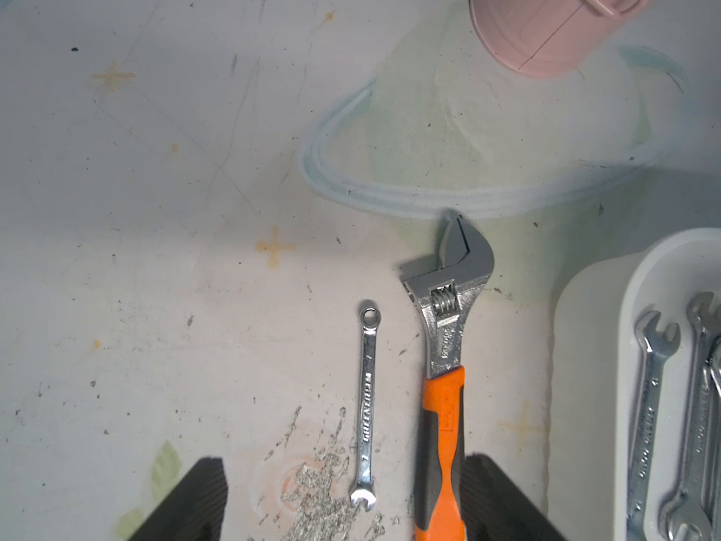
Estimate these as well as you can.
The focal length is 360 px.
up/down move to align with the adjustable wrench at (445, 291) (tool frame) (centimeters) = 3.1 down
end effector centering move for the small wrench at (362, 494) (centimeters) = 1.1 right, then 12.9 down
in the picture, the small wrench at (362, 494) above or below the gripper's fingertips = below
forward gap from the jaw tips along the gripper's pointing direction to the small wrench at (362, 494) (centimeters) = 6.8
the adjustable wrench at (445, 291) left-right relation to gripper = right
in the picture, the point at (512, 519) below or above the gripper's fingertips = below
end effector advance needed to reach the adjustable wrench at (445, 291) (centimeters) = 12.1
